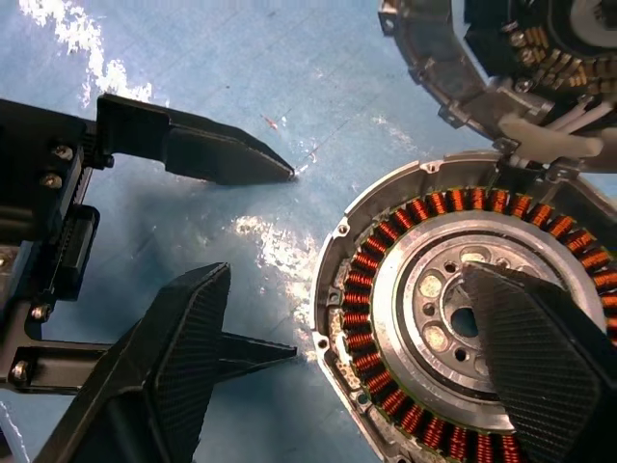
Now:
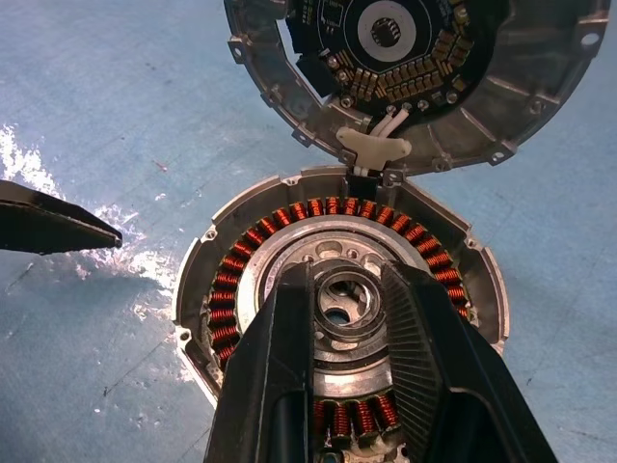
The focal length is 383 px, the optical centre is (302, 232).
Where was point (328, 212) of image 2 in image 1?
[472, 207]
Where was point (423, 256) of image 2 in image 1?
[590, 273]
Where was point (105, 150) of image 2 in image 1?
[212, 102]
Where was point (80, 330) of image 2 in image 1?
hidden
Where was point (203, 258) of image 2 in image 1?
[335, 255]
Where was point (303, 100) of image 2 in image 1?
[463, 80]
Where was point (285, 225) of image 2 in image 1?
[422, 220]
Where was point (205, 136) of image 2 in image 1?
[316, 86]
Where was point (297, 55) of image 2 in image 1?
[466, 26]
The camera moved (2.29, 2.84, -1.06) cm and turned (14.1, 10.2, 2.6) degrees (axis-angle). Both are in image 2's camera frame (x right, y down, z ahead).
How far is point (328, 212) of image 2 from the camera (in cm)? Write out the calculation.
In image 1: (472, 207)
Lens distortion: small
With the camera's turn undone = (472, 207) rotated by (-14.1, -10.2, -2.6) degrees = (398, 295)
Shift in y = 295 - 212 = 83 px
Pixels from centre = 295 - 232 = 63 px
Depth = (focal length * move down - pixels from centre * move ahead) / shift = (383 * 2.84 - 63 * (-1.06)) / 83 = (1087.72 - (-66.78)) / 83 = 1154.5 / 83 = 13.9 cm
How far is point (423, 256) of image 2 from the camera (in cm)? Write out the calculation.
In image 1: (590, 273)
Lens distortion: small
With the camera's turn undone = (590, 273) rotated by (-14.1, -10.2, -2.6) degrees = (509, 352)
Shift in y = 352 - 256 = 96 px
Pixels from centre = 352 - 232 = 120 px
Depth = (focal length * move down - pixels from centre * move ahead) / shift = (383 * 2.84 - 120 * (-1.06)) / 96 = (1087.72 - (-127.2)) / 96 = 1214.92 / 96 = 12.7 cm
